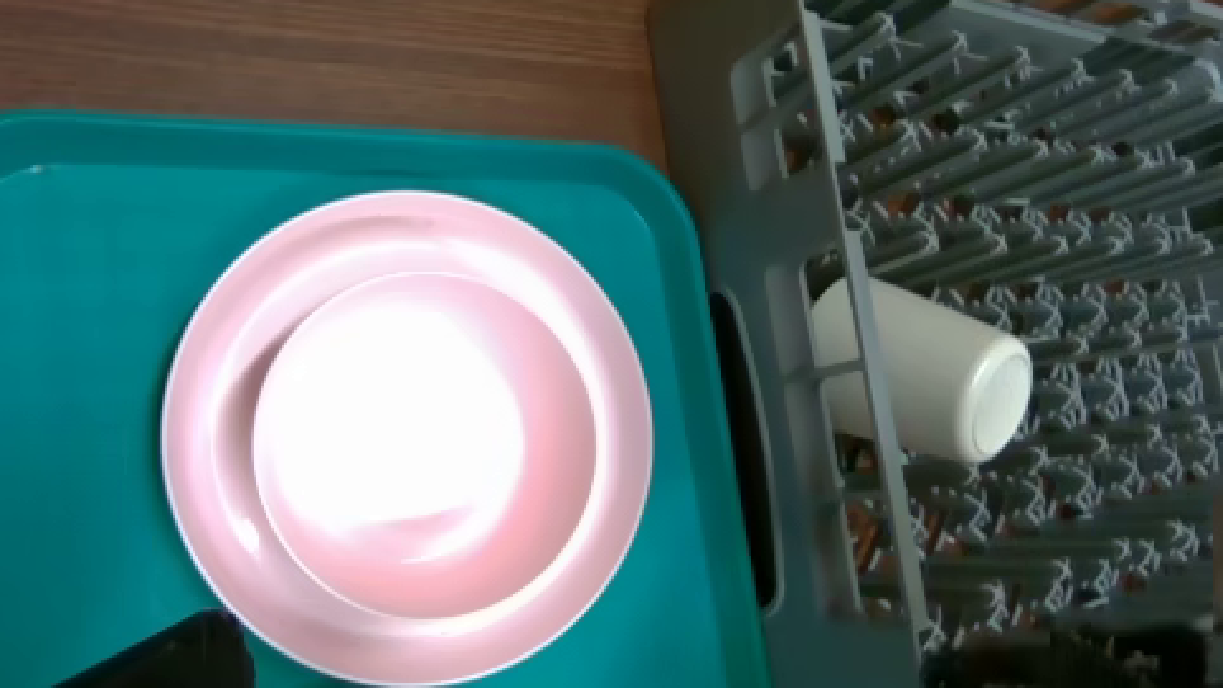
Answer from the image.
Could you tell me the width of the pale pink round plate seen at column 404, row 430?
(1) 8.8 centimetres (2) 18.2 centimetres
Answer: (2)
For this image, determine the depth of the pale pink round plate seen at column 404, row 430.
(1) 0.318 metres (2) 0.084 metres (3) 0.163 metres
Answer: (1)
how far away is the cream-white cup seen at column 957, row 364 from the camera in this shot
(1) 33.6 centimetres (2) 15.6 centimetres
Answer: (1)
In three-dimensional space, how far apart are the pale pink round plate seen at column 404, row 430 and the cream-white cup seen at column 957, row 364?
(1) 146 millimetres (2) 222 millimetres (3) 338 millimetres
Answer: (2)
